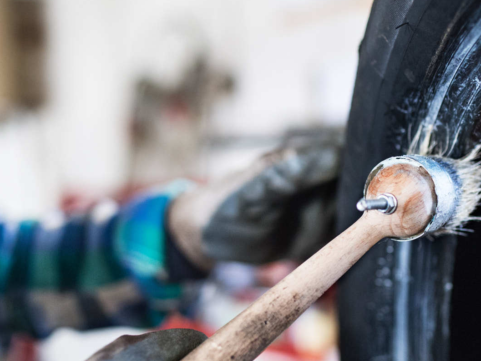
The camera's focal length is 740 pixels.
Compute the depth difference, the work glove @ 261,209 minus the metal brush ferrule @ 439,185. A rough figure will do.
about 207 mm

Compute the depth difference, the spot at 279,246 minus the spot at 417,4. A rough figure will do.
about 259 mm

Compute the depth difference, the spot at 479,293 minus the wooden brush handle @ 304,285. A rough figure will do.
about 108 mm

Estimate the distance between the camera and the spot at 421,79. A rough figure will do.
about 407 mm

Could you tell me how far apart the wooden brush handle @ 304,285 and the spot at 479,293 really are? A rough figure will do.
about 158 mm

